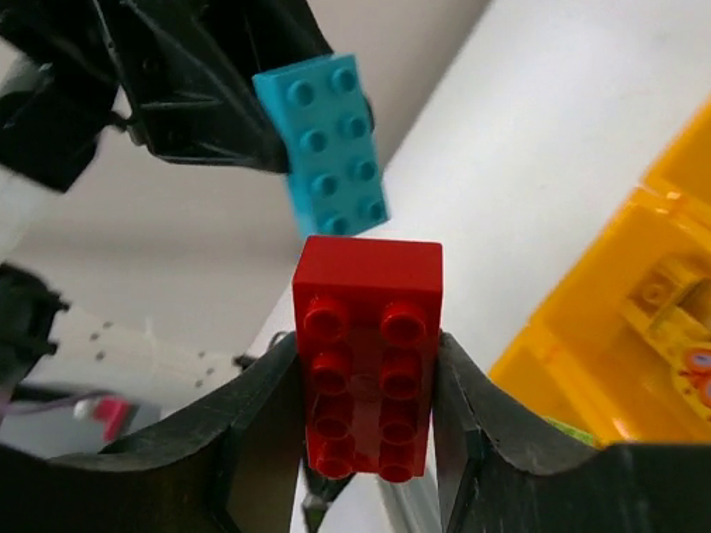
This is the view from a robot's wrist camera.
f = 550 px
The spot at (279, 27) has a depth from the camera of 0.227 meters.
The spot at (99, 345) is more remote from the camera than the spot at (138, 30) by 0.307 meters.
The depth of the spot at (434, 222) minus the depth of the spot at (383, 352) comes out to 0.536 meters.
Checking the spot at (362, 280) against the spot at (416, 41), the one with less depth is the spot at (362, 280).
